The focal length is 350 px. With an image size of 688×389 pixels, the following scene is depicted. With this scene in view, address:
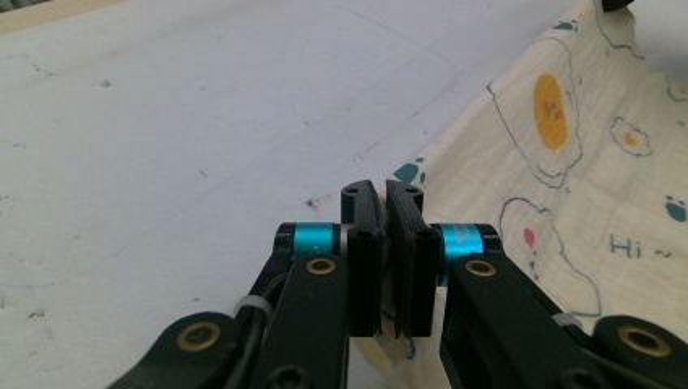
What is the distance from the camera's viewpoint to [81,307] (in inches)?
5.28

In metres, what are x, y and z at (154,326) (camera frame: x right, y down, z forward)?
(-0.072, 0.050, 0.132)

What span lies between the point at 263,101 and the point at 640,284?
0.219 meters

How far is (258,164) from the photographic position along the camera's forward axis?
18.7cm

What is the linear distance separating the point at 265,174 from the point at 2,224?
0.115 m

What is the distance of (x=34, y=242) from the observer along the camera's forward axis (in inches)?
5.85

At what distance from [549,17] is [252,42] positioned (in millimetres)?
276

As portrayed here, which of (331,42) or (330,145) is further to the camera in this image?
(331,42)

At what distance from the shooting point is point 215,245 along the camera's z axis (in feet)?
0.509

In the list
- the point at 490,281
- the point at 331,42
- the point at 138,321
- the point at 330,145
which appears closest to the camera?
the point at 490,281

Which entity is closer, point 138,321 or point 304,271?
point 304,271

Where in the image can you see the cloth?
(568, 187)

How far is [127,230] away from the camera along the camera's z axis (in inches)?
6.14

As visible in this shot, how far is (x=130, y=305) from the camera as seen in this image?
0.447 feet

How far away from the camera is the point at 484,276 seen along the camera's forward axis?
0.068 meters

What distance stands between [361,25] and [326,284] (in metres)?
0.273

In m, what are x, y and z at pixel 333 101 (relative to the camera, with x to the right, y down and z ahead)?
(-0.007, -0.059, 0.224)

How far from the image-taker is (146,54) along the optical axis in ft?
0.782
